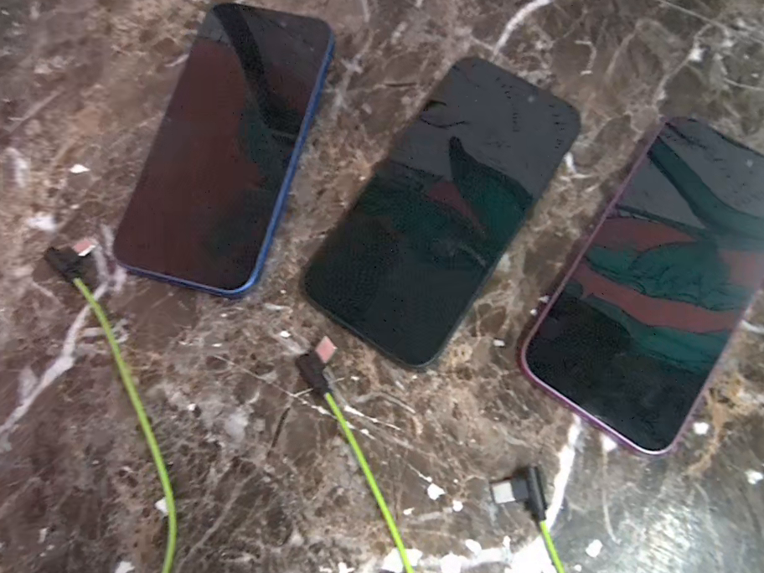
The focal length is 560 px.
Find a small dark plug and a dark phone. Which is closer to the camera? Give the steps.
Small dark plug: pixel (525, 487), depth: about 22.8 cm
Dark phone: pixel (196, 229), depth: about 26.1 cm
Compare the depths: 22.8 < 26.1
Closer: small dark plug
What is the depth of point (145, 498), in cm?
23.4
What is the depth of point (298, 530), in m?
0.23
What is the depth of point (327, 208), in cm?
27.3
